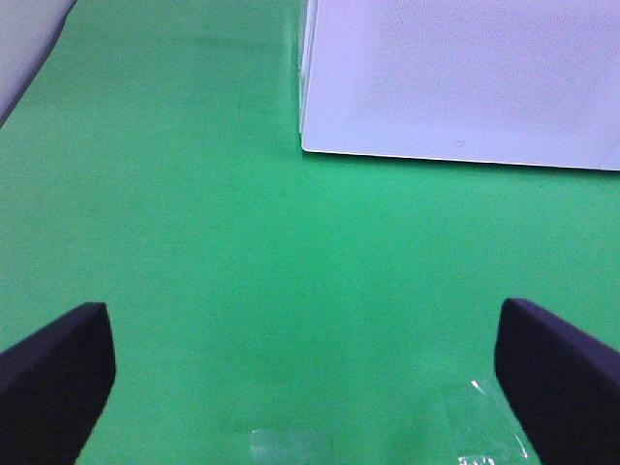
Operator: For the surface at (218, 378) and the surface at (230, 128), which is farther from the camera?
Robot: the surface at (230, 128)
Operator: In terms of depth, which comes first from the camera: the surface at (189, 310) or the surface at (566, 266)?
Robot: the surface at (189, 310)
Operator: If you measured from the camera, how much farther would the surface at (387, 57) be than the surface at (31, 361)?
Robot: about 36.1 cm
Operator: What distance is the surface at (186, 121) from the camera at?
Robot: about 55.8 cm
Operator: Please determine how far apart the surface at (189, 310) and the surface at (31, 361) are.
Robot: about 32.5 cm
Operator: I'm wondering how far the surface at (218, 378) is from the surface at (387, 57).
Robot: about 31.8 cm
